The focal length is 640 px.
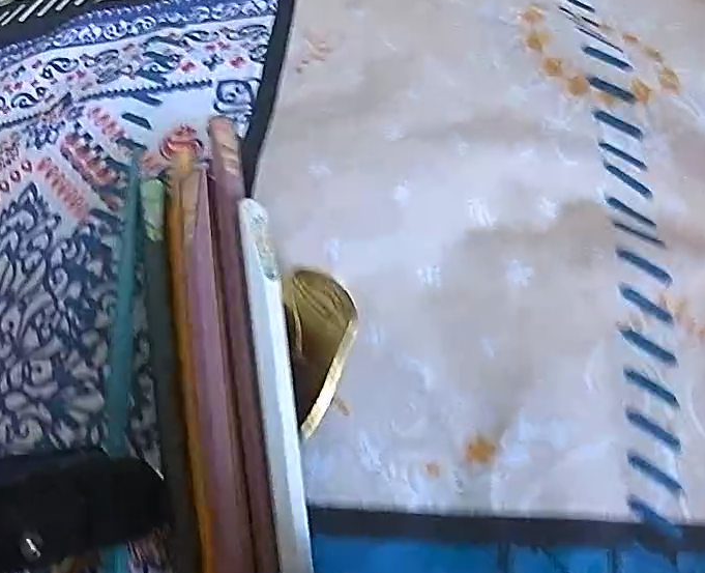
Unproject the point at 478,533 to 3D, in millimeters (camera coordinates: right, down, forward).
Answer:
(28, 51, 126)

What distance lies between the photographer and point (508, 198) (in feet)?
0.534

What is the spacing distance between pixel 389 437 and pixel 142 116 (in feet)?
0.435

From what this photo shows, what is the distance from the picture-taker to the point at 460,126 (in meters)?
0.175

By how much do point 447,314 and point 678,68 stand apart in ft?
0.403

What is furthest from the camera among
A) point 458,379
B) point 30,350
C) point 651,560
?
point 30,350

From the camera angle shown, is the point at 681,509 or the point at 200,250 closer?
the point at 681,509

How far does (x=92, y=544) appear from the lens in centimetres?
11.0

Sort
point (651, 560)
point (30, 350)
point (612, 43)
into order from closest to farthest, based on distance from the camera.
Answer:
point (651, 560) < point (30, 350) < point (612, 43)

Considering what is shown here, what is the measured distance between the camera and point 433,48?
0.630 ft

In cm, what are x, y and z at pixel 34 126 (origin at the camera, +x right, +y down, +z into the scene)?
(-10.9, -6.3, 20.5)

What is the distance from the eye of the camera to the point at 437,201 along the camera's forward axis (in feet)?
0.538

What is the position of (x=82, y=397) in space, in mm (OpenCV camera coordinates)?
(-70, 27, 153)

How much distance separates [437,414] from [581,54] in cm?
11.6

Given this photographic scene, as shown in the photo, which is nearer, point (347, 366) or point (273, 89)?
point (347, 366)

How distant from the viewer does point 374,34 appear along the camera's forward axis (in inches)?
7.83

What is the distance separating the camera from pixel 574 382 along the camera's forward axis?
13.9 centimetres

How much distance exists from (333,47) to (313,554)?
15.3cm

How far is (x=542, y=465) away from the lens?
13.1 centimetres

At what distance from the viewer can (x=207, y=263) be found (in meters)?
0.146

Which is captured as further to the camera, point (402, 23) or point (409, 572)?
point (402, 23)

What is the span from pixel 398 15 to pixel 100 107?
10.3 cm

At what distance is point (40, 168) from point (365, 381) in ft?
0.438
